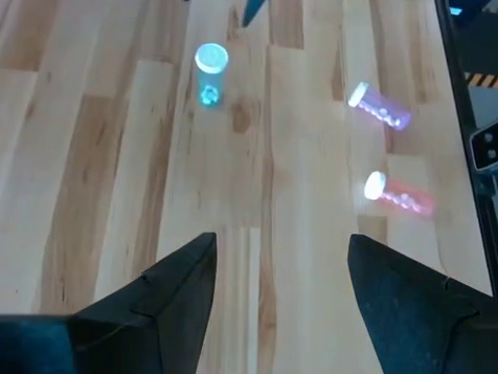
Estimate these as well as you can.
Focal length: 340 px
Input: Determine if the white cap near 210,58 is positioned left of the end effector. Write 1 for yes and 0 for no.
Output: 1
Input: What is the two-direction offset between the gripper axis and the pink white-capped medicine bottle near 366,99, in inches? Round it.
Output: The gripper should go 4 in to the right and 1 in up.
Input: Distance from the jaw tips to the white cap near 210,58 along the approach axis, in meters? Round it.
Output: About 0.21 m along the axis.
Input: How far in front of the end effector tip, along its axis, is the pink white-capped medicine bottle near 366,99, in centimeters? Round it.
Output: 28 cm from the fingertips.
